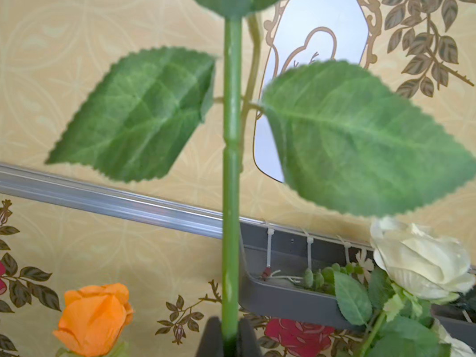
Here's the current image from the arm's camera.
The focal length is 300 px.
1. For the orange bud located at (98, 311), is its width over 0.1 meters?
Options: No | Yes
No
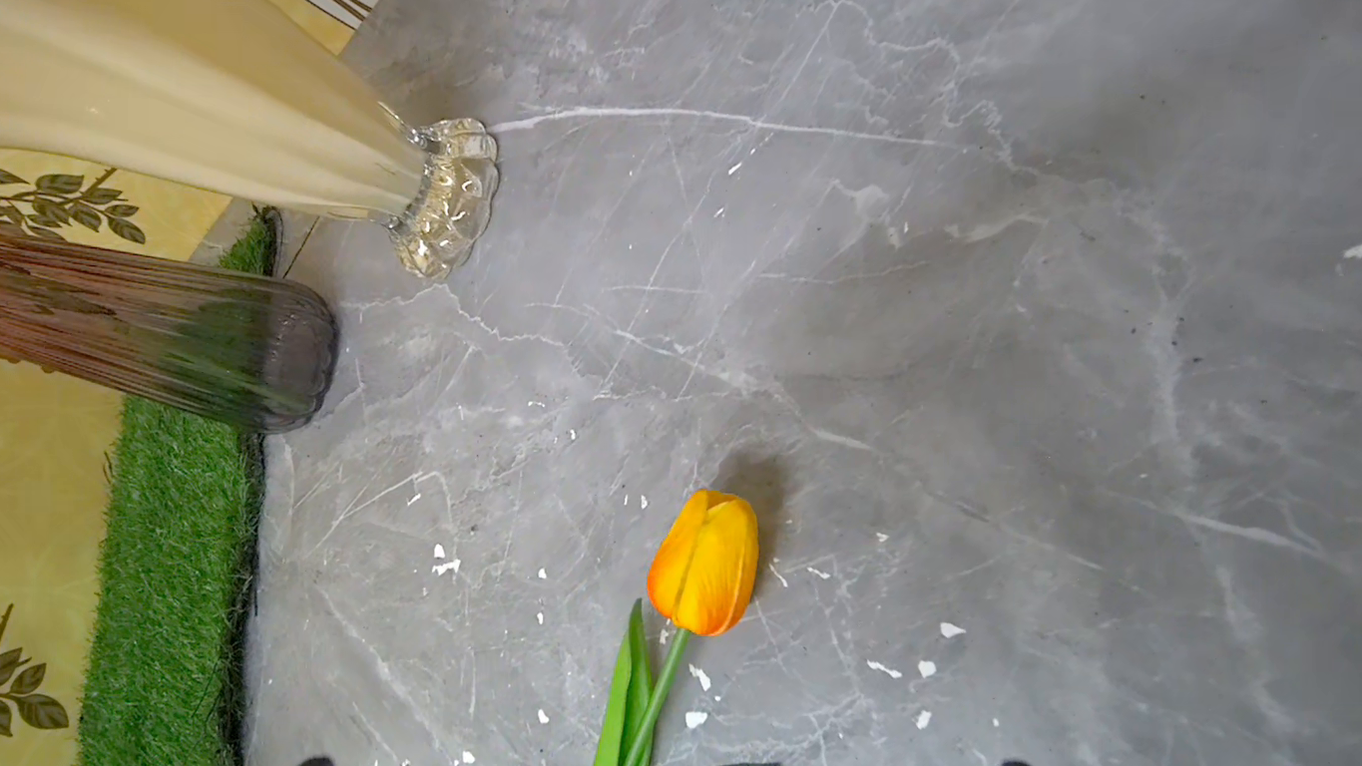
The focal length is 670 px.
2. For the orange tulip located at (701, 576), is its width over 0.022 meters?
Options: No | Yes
Yes
